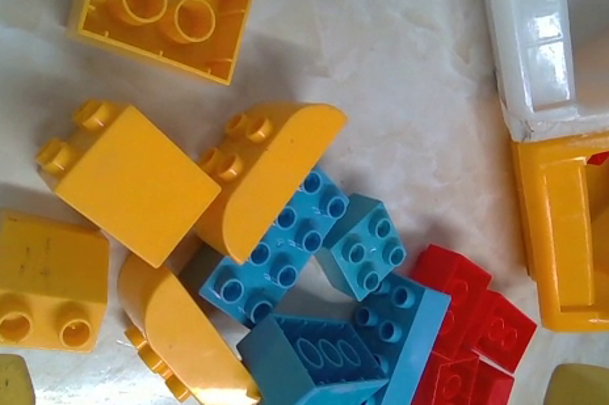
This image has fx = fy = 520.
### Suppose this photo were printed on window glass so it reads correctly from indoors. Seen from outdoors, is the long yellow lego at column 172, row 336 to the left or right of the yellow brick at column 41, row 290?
left

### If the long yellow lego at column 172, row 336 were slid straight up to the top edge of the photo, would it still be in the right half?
no

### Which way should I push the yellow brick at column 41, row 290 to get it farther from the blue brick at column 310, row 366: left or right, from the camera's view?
left

